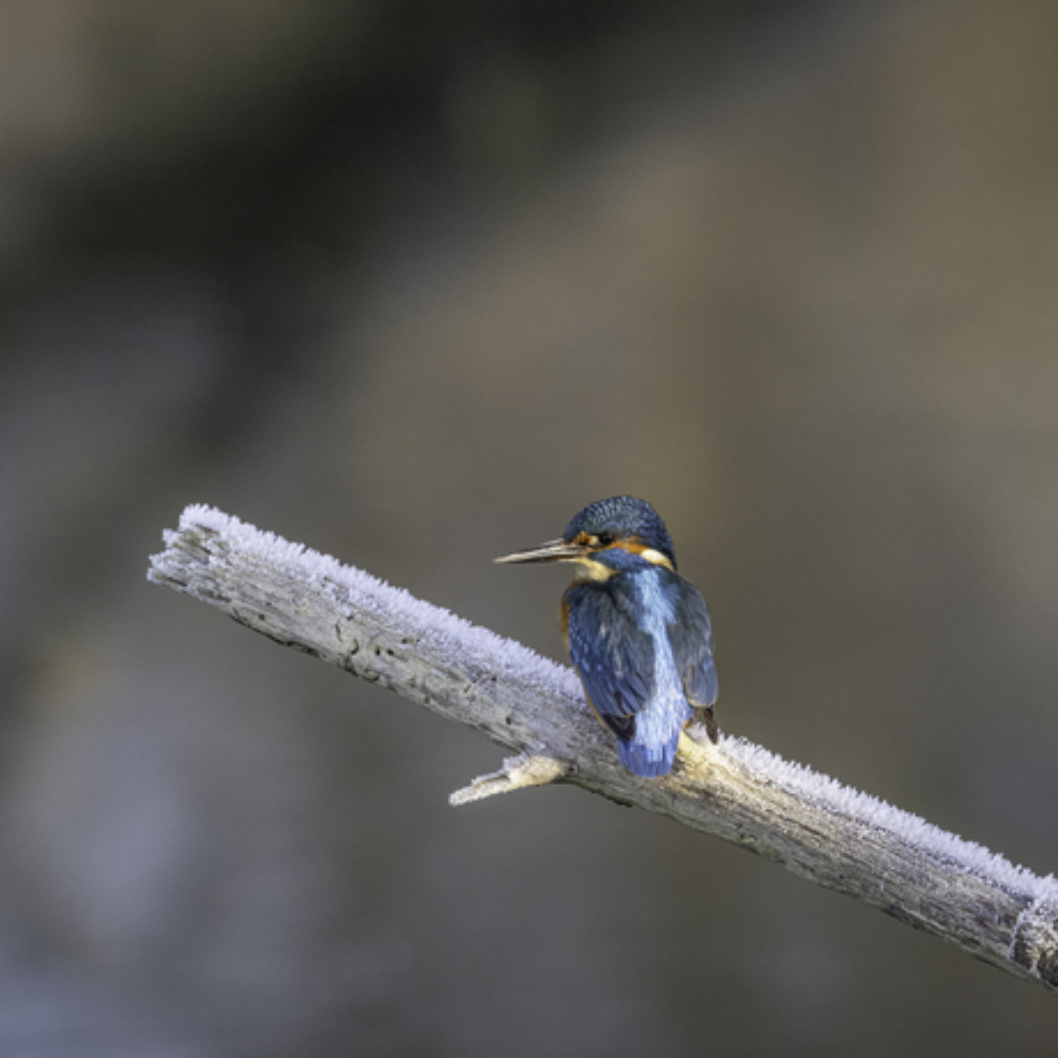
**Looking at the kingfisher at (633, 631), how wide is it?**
6.1 cm

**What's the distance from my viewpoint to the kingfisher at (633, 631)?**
66.8 cm

